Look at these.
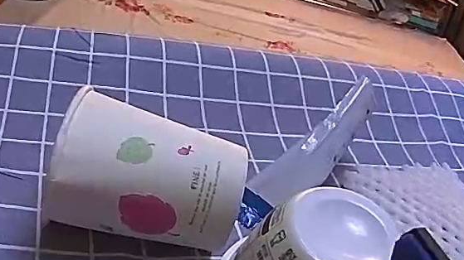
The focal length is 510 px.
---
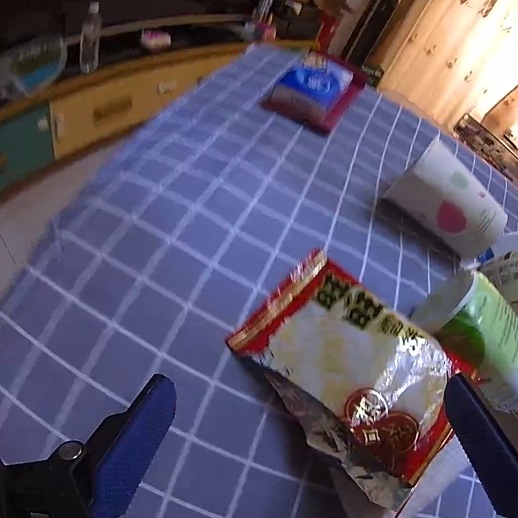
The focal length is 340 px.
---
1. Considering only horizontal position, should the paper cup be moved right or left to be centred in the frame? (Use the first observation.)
right
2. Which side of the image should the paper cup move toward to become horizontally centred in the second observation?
left
